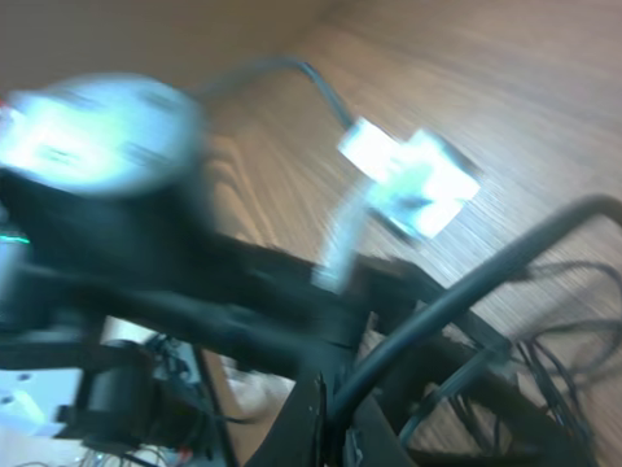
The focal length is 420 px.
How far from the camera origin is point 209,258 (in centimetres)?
17.5

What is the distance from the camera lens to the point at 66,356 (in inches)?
7.86

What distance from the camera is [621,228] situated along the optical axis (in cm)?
33.1

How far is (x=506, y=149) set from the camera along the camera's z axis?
422mm

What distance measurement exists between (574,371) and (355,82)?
457mm

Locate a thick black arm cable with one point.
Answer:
(507, 273)

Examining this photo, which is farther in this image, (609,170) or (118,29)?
(118,29)

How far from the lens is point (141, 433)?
0.372m

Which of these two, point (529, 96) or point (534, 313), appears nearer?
point (534, 313)

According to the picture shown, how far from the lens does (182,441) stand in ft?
1.371

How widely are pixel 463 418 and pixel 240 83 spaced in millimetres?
660

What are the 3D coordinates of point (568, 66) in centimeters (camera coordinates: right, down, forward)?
(27.3, -17.7, 42.8)

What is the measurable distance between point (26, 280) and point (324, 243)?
341 millimetres

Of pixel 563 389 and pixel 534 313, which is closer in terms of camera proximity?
pixel 563 389

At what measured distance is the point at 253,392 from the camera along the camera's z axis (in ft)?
1.471

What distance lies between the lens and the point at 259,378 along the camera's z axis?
1.479ft

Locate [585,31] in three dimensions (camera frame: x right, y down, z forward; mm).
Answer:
(299, -220, 437)

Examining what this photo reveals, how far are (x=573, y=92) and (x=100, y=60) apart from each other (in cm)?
68.4
